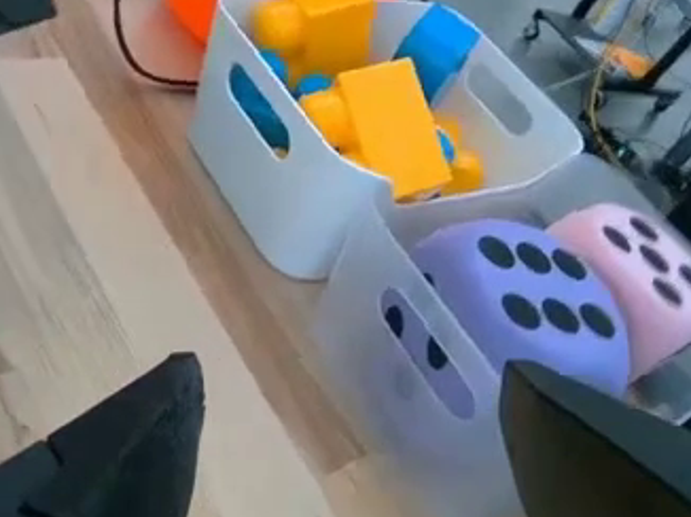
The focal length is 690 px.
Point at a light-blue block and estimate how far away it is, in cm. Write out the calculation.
Location: (437, 45)
Opposite edges: (409, 33), (457, 69)
Size in the image = √((457 − 409)² + (69 − 33)²) = 60 px
Physical size ≈ 3.3 cm
Distance = focal length × physical size ÷ size in the image = 690 × 3.3 ÷ 60 = 38.0 cm
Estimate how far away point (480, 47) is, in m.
0.44
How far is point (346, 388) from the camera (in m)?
0.32
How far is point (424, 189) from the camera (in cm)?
31.8
